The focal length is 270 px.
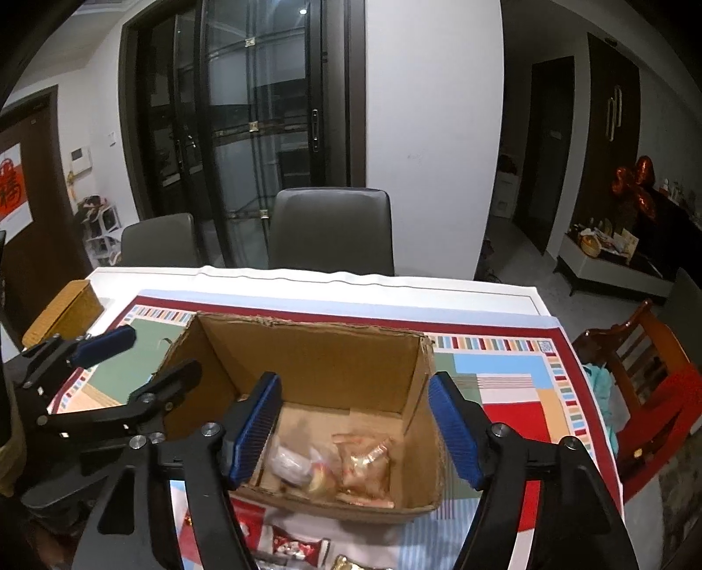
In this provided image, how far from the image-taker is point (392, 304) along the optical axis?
500 millimetres

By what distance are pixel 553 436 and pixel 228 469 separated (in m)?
0.39

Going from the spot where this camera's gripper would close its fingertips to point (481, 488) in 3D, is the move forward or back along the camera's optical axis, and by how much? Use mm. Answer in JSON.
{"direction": "back", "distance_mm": 68}

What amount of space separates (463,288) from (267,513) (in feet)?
1.72

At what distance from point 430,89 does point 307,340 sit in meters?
1.14

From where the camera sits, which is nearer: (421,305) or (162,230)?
(421,305)

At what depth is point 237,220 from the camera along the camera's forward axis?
147.7 cm

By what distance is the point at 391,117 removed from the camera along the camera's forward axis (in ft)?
3.06

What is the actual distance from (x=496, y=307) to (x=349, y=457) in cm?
40.7

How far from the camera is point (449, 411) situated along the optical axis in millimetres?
94

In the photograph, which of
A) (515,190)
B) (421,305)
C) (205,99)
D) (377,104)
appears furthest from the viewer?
(515,190)

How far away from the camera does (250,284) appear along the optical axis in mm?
557

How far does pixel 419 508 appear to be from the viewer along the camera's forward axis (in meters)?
0.12

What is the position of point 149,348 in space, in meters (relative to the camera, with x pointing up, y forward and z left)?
(-0.089, 0.396, 0.388)

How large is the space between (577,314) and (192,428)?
2249 mm

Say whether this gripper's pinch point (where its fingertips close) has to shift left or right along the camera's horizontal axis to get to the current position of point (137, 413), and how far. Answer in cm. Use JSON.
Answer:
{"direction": "left", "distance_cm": 9.4}

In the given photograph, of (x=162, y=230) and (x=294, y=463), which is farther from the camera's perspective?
(x=162, y=230)

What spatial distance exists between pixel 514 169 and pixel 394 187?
100.80 inches

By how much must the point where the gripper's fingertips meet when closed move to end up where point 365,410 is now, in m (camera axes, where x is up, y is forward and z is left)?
(-0.095, 0.179, -0.011)

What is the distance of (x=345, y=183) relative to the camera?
1249 mm

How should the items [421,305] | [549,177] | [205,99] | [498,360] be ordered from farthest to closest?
[549,177], [205,99], [421,305], [498,360]

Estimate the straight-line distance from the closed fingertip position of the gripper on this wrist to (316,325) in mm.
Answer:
113

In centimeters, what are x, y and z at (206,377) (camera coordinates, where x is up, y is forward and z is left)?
(-8.5, 26.1, 16.5)

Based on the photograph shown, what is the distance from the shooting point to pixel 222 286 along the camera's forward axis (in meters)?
0.55

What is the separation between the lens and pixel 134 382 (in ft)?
1.10

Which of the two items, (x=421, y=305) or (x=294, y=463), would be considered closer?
(x=294, y=463)

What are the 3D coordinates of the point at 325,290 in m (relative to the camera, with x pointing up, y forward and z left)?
(0.023, 0.536, 0.059)
